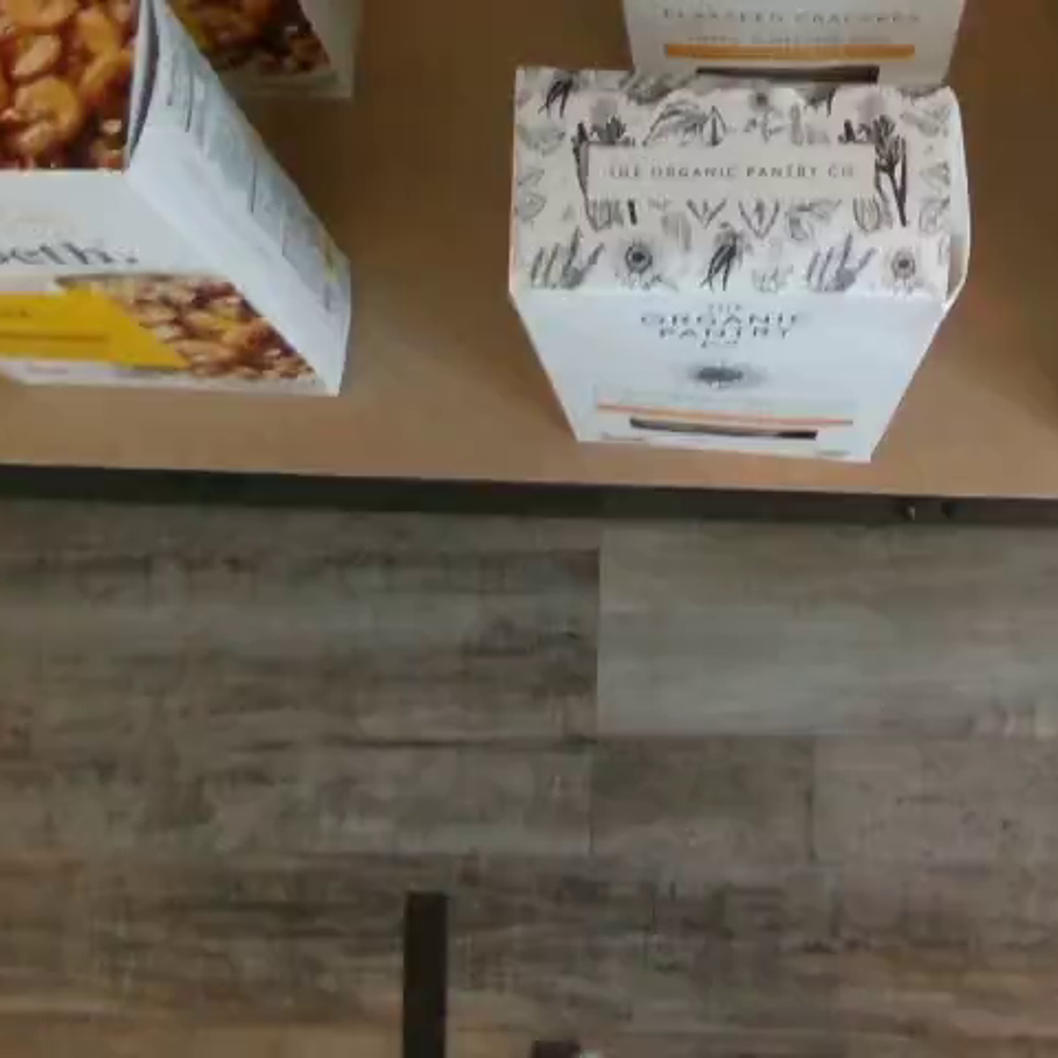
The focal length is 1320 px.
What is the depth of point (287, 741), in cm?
59.5
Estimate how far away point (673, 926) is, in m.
0.58
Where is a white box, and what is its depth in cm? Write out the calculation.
Pixel: (724, 292)
Opposite edges: (512, 255), (961, 278)
Size in pixels = sqrt((961 - 512)^2 + (278 - 255)^2) = 450 px
True size: about 12.2 cm
Distance from the camera = focal length * true size / size in pixels = 1320 * 12.2 / 450 = 35.8 cm
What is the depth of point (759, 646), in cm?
59.7
